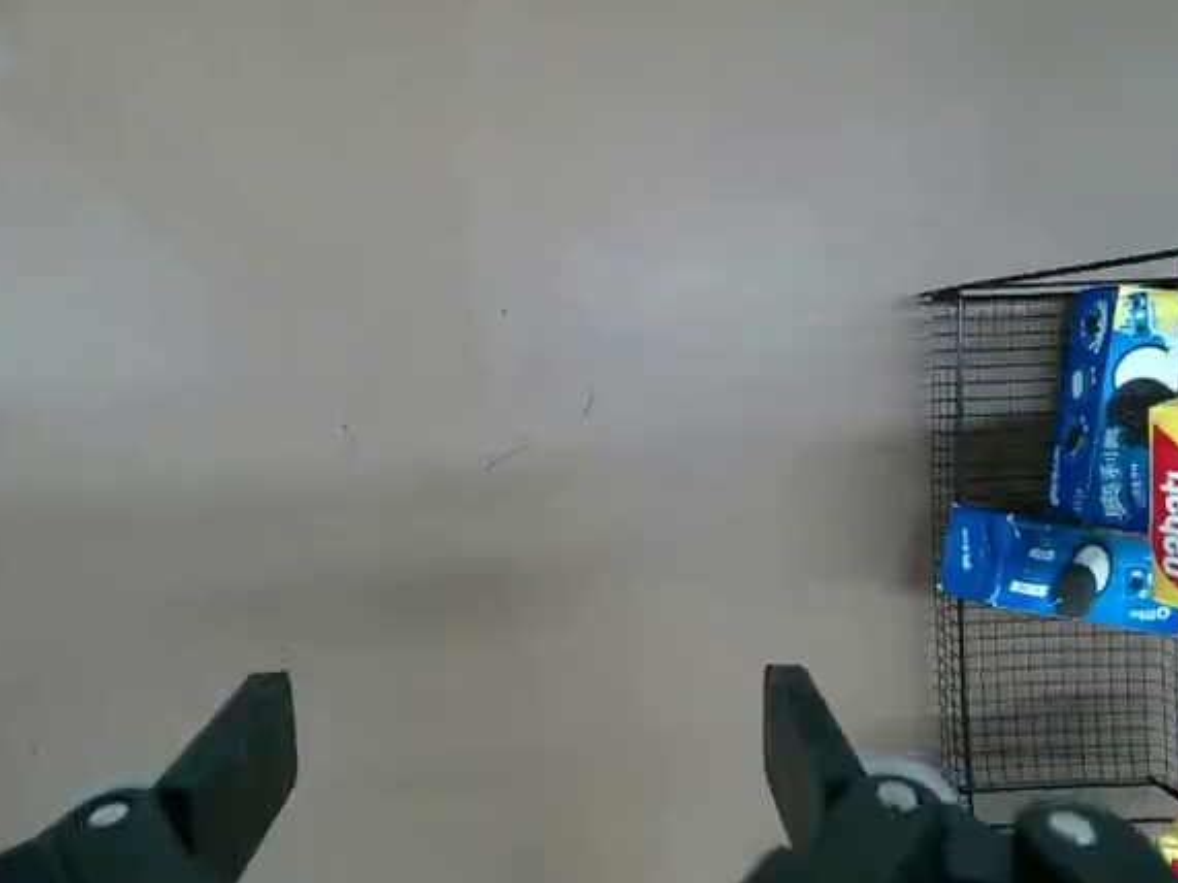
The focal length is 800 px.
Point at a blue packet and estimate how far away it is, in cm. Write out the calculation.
Location: (1005, 562)
Endpoints: (1058, 615), (1073, 526)
Size in pixels = sqrt((1073 - 1058)^2 + (615 - 526)^2) = 90 px
True size: about 6.1 cm
Distance from the camera = focal length * true size / size in pixels = 800 * 6.1 / 90 = 54.2 cm
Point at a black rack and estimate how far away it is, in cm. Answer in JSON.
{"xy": [1053, 702], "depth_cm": 62.9}
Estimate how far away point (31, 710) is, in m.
0.637
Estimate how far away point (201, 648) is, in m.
0.635
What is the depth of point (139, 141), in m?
0.623
